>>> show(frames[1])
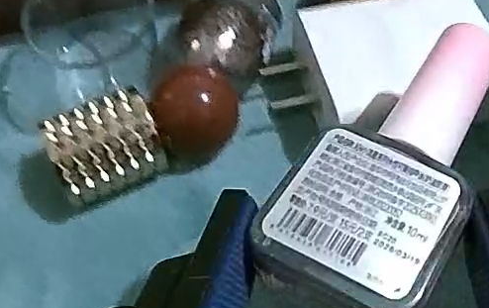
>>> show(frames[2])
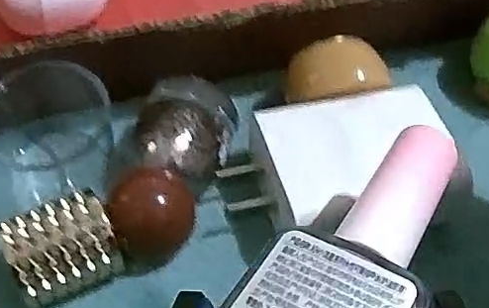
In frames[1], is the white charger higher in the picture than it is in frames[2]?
Yes.
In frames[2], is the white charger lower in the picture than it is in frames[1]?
Yes.
